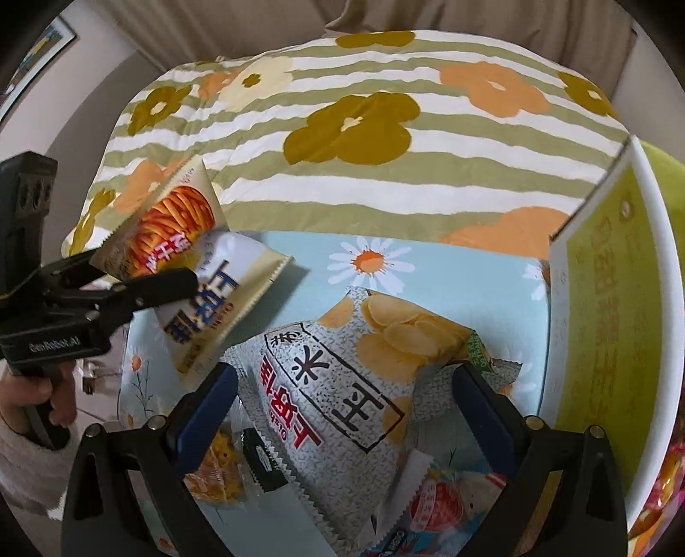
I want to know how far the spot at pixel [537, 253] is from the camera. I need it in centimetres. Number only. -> 28.6
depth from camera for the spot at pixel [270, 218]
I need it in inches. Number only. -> 16.1
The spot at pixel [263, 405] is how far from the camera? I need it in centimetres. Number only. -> 11.6
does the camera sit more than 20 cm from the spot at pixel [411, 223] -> yes
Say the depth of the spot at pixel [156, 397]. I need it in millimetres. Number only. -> 198
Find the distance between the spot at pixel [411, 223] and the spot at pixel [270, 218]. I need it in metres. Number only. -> 0.225
